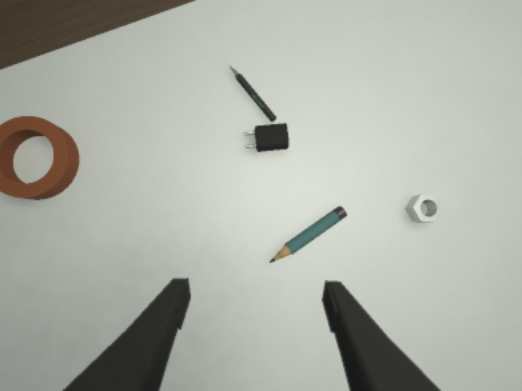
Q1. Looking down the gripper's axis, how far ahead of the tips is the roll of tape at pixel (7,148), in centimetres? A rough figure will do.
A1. 27cm

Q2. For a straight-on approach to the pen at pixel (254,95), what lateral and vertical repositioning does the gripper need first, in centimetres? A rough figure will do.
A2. 1cm left; 7cm up

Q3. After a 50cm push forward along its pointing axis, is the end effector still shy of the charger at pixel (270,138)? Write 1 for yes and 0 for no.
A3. 0

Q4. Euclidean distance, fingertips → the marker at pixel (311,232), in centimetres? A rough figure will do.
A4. 25cm

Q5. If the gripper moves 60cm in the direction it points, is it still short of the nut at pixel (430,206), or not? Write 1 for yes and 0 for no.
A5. 0

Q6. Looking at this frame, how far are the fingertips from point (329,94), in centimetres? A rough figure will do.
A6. 37cm

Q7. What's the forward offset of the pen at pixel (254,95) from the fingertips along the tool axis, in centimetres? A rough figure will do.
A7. 33cm

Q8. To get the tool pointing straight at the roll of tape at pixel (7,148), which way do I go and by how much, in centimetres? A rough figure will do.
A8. 36cm left; 0cm up

